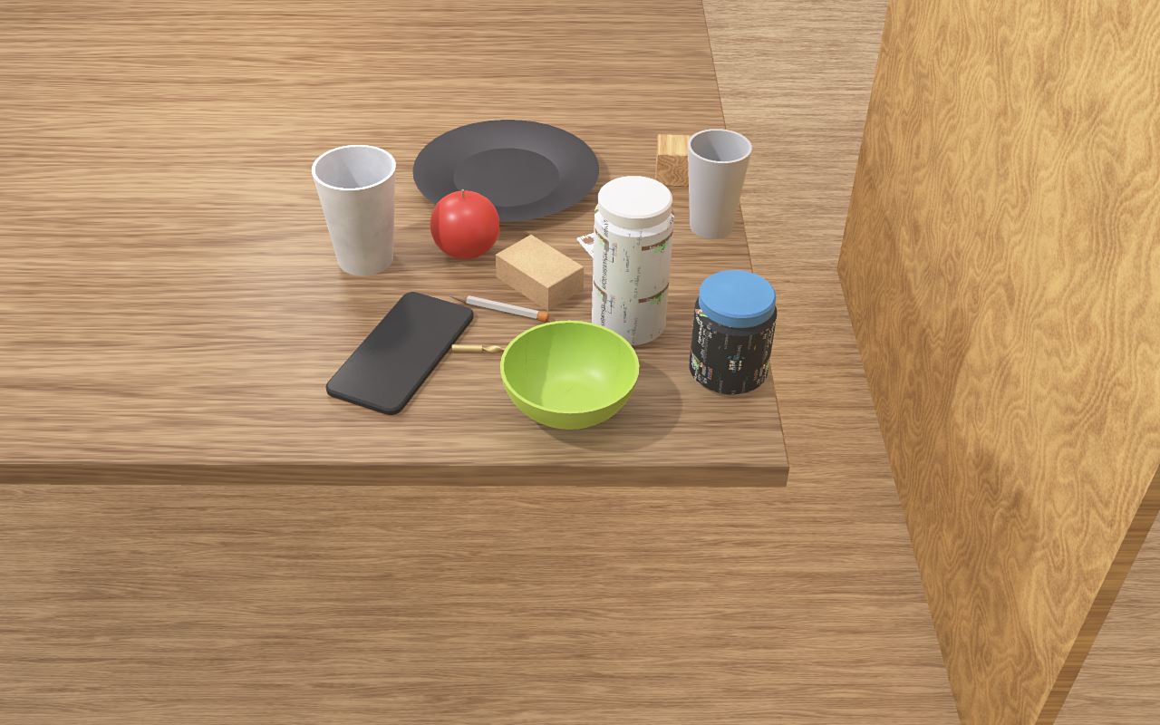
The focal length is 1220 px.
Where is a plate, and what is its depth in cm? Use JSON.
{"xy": [508, 167], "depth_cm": 139.6}
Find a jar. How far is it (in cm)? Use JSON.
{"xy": [732, 332], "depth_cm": 106.8}
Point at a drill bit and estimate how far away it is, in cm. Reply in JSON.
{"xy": [476, 348], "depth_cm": 115.7}
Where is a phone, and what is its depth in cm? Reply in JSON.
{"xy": [400, 353], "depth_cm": 114.6}
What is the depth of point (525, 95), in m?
1.526
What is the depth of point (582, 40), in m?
1.639
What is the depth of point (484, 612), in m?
1.679
